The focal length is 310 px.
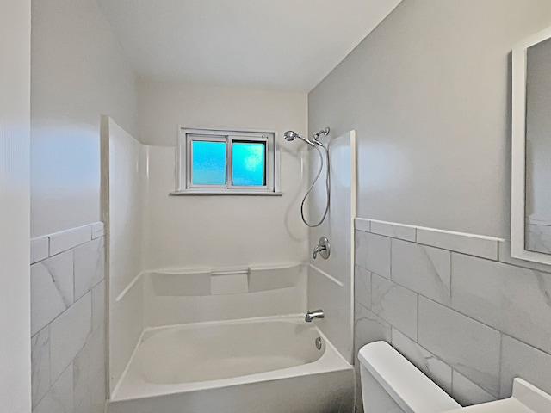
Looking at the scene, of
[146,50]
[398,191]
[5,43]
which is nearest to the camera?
[5,43]

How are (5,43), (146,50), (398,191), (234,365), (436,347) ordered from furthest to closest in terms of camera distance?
(234,365)
(146,50)
(398,191)
(436,347)
(5,43)

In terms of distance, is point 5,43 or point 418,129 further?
point 418,129

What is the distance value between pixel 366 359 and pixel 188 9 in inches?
68.4

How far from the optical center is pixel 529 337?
0.83 m

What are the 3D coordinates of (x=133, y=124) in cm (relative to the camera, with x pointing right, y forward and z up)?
(-96, 210, 56)

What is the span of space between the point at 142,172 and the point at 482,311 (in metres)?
2.13

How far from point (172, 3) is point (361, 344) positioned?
1.93 metres

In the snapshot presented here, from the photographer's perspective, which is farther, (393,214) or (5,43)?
(393,214)

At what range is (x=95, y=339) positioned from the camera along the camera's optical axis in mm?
1350

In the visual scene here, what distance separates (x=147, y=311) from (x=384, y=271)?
175 centimetres

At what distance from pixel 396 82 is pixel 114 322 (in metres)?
1.78

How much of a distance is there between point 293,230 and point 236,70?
128cm

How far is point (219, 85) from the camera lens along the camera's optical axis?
2.39 m

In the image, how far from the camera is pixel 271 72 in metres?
2.15

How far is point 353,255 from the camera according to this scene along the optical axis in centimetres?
176

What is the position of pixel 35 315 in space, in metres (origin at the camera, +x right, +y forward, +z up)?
(-0.67, 0.86, -0.30)

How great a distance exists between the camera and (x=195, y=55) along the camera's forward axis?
1.89 m

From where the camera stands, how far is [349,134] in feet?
5.80

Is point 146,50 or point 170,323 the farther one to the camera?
point 170,323

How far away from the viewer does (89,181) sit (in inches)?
50.8

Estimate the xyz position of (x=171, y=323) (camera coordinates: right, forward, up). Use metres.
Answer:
(-0.79, 2.34, -0.89)

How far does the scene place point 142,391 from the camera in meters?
1.55
